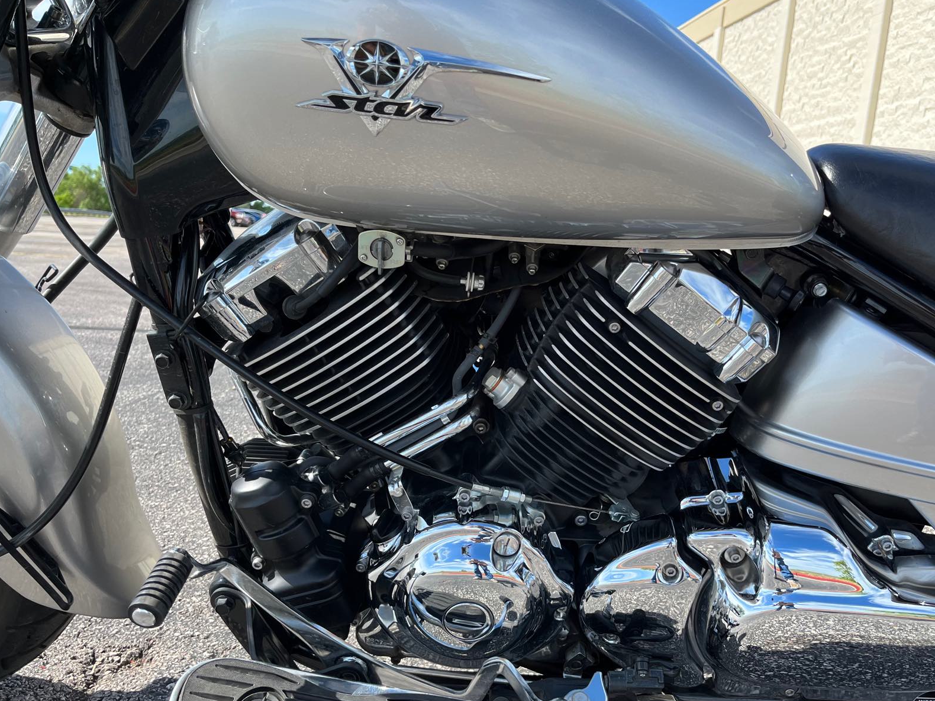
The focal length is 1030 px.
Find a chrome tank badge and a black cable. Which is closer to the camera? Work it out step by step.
Chrome tank badge: at (392, 82), depth: about 83.5 cm
Black cable: at (163, 309), depth: about 97.3 cm
Comparison: 83.5 < 97.3
Closer to the camera: chrome tank badge
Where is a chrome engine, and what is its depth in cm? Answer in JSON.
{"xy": [585, 482], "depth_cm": 101.7}
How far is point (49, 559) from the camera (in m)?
1.064
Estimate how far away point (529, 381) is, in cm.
99.0
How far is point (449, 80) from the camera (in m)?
0.840
